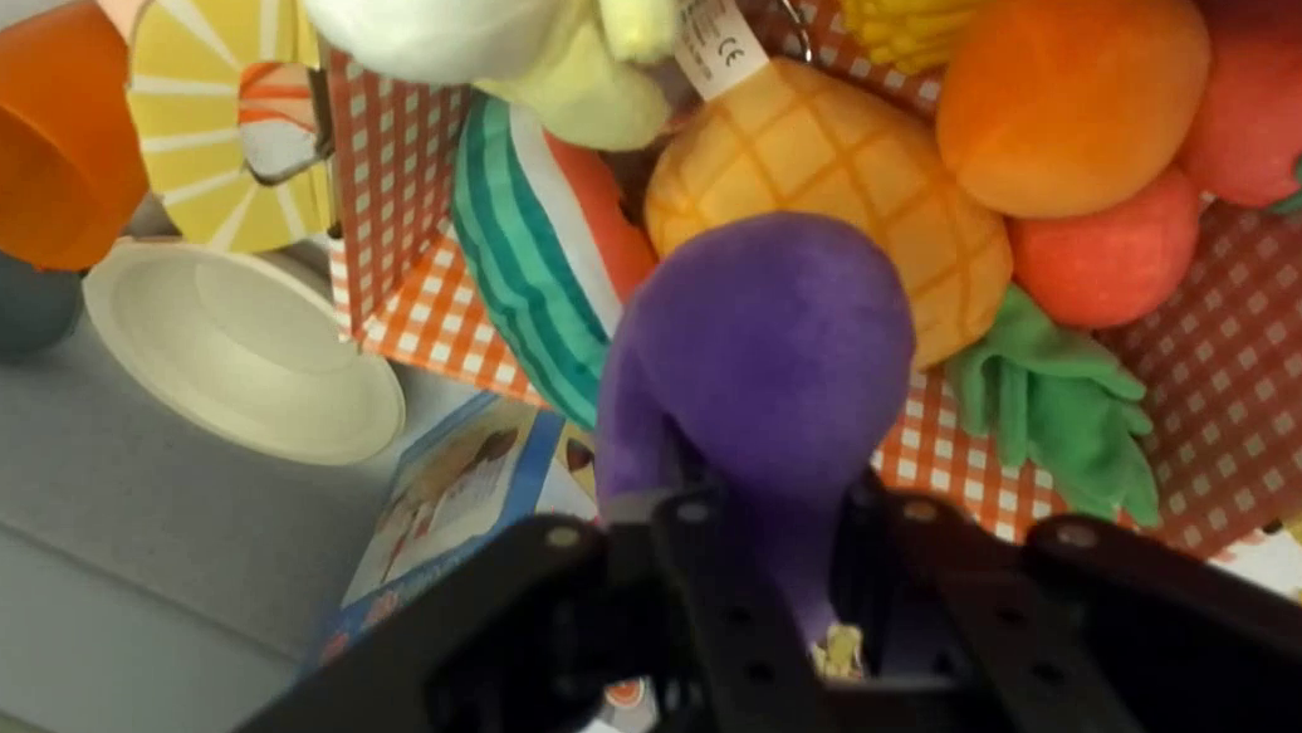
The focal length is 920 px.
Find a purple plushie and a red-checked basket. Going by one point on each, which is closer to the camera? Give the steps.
Purple plushie: pixel (755, 371), depth ≈ 13.7 cm
Red-checked basket: pixel (1253, 356), depth ≈ 25.2 cm
Comparison: 13.7 < 25.2
Closer: purple plushie
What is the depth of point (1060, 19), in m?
0.202
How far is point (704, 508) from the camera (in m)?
0.130
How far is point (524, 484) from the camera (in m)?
0.338
